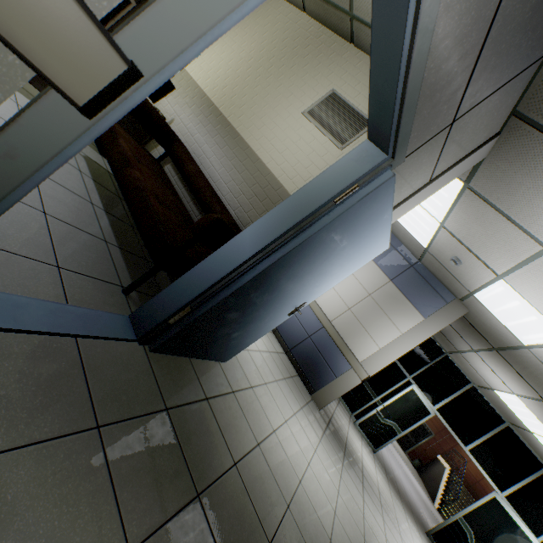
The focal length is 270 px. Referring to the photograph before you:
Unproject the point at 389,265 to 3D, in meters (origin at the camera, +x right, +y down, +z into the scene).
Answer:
(2.41, -0.11, 5.57)

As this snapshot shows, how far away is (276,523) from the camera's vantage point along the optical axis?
1.96 metres

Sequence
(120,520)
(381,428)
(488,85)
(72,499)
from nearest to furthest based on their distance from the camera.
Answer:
(72,499)
(120,520)
(488,85)
(381,428)

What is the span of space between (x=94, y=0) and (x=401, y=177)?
202cm

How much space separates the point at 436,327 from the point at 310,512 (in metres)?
3.83

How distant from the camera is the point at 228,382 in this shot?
2.68 metres

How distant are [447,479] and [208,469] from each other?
18.8m

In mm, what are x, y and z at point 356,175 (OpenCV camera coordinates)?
(543, -613, 1729)

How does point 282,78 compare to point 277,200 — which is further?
point 282,78

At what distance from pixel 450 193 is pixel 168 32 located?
12.1ft

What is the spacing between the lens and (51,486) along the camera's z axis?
0.99 meters

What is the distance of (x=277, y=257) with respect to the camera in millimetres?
1812

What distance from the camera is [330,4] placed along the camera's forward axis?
3.15 m

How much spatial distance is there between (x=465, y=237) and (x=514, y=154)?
1513 mm

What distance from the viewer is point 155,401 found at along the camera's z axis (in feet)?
5.54

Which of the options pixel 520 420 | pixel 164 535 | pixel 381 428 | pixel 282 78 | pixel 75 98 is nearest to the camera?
pixel 75 98

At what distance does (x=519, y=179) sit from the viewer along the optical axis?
245cm

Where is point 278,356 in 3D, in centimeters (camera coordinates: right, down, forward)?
(13, 157, 500)

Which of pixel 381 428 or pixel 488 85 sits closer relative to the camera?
pixel 488 85

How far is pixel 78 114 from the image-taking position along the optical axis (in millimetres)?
703

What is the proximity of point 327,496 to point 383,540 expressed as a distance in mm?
1660

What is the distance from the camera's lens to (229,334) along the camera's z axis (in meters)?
2.33

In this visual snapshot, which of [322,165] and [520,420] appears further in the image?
[520,420]
